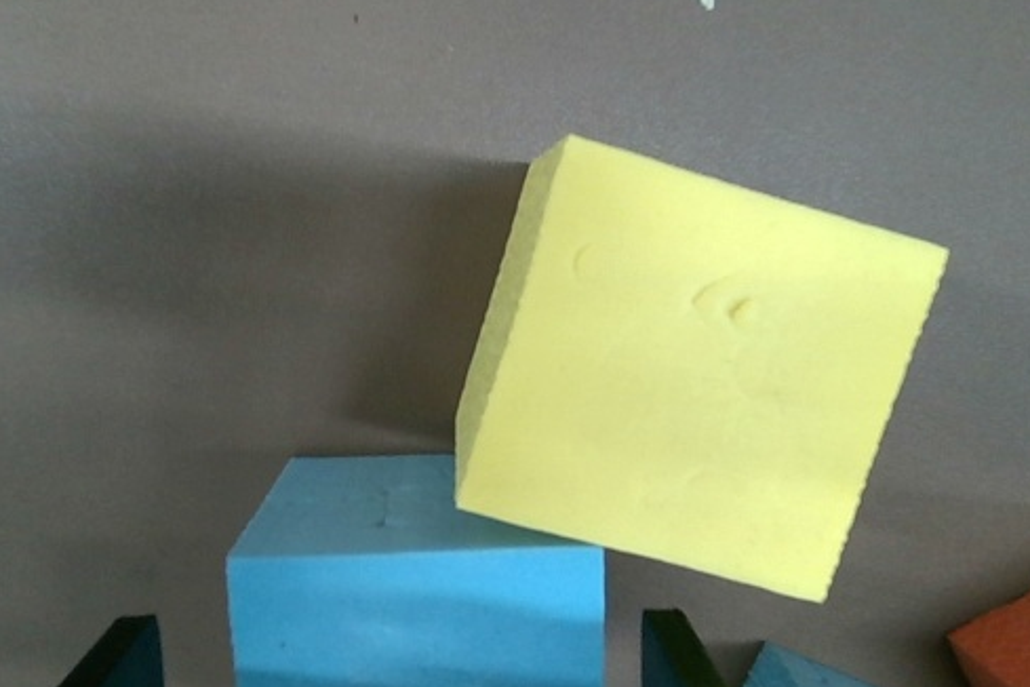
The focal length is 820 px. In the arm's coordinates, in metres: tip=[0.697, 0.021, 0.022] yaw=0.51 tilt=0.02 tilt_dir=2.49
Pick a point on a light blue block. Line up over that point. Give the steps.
Light blue block: at (409, 664)
Where the gripper would land: (402, 626)
Offset right in the image ~ 0.003 m
Offset up in the image ~ 0.010 m (as if seen from straight overhead; perspective puts the point's pixel below the landing spot)
Image right, in the arm's axes = (cos(yaw), sin(yaw)) = (cos(0.51), sin(0.51)) = (0.873, 0.488)
Image up, in the arm's axes = (-sin(yaw), cos(yaw)) = (-0.488, 0.873)
Move = offset right * image right + offset up * image up = 0.003 * (0.873, 0.488) + 0.010 * (-0.488, 0.873) = (-0.002, 0.010) m
Goal = tip + move = (0.697, 0.021) + (-0.002, 0.010) = (0.695, 0.031) m
Distance to move = sqrt((-0.002)**2 + 0.010**2) = 0.010 m
Already lined up (within 0.02 m)? 0.010 < 0.02, so yes
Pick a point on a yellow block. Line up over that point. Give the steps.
Yellow block: at (704, 367)
Where the gripper would land: (402, 626)
Offset right in the image ~ 0.048 m
Offset up in the image ~ 0.058 m
Image right, in the arm's axes = (cos(yaw), sin(yaw)) = (cos(0.51), sin(0.51)) = (0.873, 0.488)
Image up, in the arm's axes = (-sin(yaw), cos(yaw)) = (-0.488, 0.873)
Move = offset right * image right + offset up * image up = 0.048 * (0.873, 0.488) + 0.058 * (-0.488, 0.873) = (0.014, 0.074) m
Goal = tip + move = (0.697, 0.021) + (0.014, 0.074) = (0.711, 0.095) m
Distance to move = sqrt(0.014**2 + 0.074**2) = 0.075 m
Already lined up (within 0.02 m)? 0.075 >= 0.02, so no
